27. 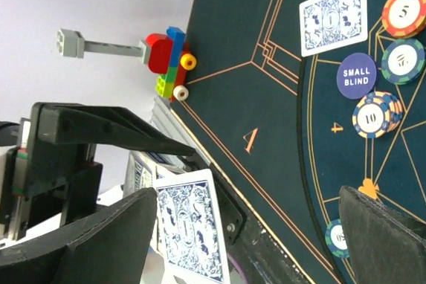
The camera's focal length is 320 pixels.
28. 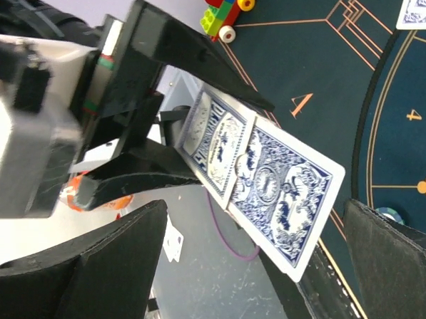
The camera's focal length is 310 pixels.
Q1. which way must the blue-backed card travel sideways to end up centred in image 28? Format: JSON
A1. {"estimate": "left"}

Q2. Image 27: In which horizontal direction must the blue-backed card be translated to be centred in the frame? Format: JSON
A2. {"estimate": "left"}

